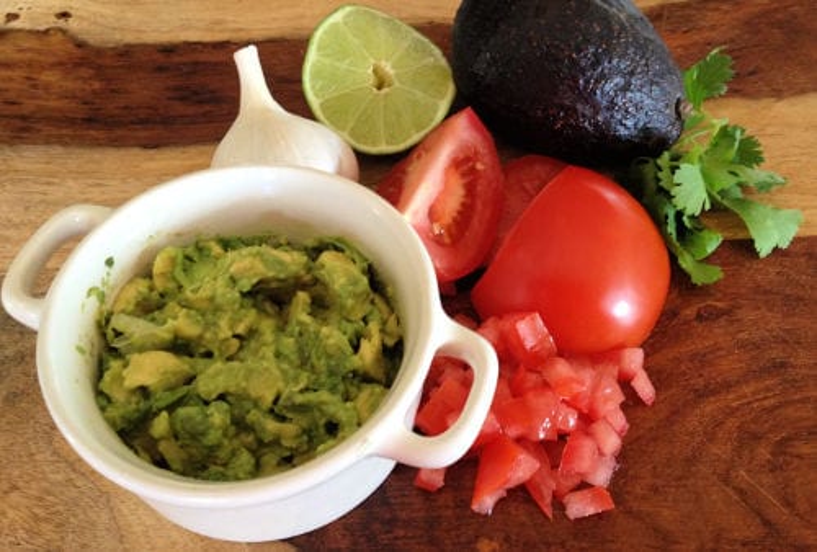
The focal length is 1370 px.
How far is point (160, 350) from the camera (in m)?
0.39
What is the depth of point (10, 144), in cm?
50.9
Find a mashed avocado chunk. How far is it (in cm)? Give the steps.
Position in the image: (247, 353)
Opposite edges: (97, 396), (394, 314)
Span in pixels = √((394 - 97)² + (396 - 314)²) = 308 px
True span ≈ 8.8 cm
Distance from the camera = focal length × true span / span in pixels = 1370 × 8.8 / 308 = 39.1 cm
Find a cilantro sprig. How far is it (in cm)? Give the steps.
Position in the image: (711, 180)
Opposite edges: (698, 62), (721, 276)
Span in pixels = √((721 - 698)² + (276 - 62)²) = 215 px
True span ≈ 7.3 cm
Distance from the camera = focal length × true span / span in pixels = 1370 × 7.3 / 215 = 46.5 cm
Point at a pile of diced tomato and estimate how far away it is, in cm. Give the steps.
Position in the image: (538, 418)
Opposite edges: (417, 412), (651, 404)
Span in pixels = √((651 - 417)² + (412 - 404)²) = 234 px
True span ≈ 7.3 cm
Distance from the camera = focal length × true span / span in pixels = 1370 × 7.3 / 234 = 42.7 cm
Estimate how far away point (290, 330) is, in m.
0.39
